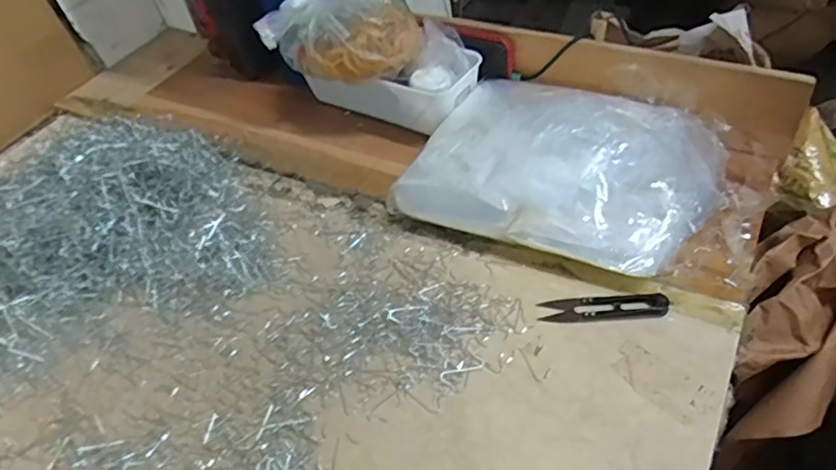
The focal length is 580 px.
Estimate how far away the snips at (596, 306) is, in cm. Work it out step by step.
Opposite edges: (541, 317), (668, 308)
Physical size ≈ 10.6 cm
Size in the image = sqrt((668 - 541)^2 + (317 - 308)^2) = 127 px
Depth = focal length * physical size / size in the image = 580 * 10.6 / 127 = 48.4 cm
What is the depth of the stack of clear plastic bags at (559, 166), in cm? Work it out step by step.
Opposite edges: (434, 132), (718, 207)
Physical size ≈ 27.7 cm
Size in the image = sqrt((718 - 434)^2 + (207 - 132)^2) = 294 px
Depth = focal length * physical size / size in the image = 580 * 27.7 / 294 = 54.6 cm
